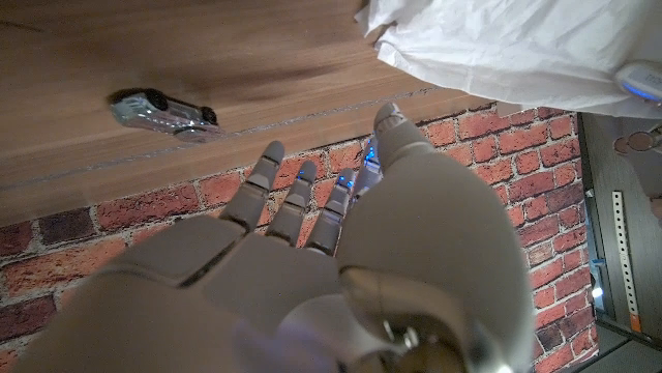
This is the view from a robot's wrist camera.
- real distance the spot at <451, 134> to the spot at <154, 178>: 0.70 m.
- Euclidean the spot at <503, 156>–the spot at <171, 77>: 0.82 m.
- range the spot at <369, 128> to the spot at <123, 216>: 0.55 m.
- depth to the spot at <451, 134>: 0.65 m.
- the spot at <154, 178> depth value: 0.39 m.
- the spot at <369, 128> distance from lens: 0.52 m.
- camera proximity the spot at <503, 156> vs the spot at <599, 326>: The spot at <503, 156>.
